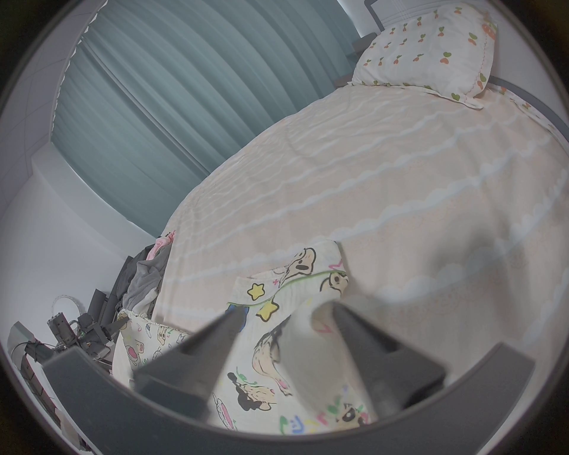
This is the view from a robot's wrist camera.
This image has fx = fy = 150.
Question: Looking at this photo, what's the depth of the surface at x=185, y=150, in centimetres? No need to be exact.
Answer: ~114 centimetres

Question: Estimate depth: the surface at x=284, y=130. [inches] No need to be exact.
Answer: ~24 inches

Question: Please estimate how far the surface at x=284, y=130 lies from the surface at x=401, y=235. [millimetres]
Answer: ~663 millimetres

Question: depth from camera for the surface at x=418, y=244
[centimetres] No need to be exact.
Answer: ~11 centimetres

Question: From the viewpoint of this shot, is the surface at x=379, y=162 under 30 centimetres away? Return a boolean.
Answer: True

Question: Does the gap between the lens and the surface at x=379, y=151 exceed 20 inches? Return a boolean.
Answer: False

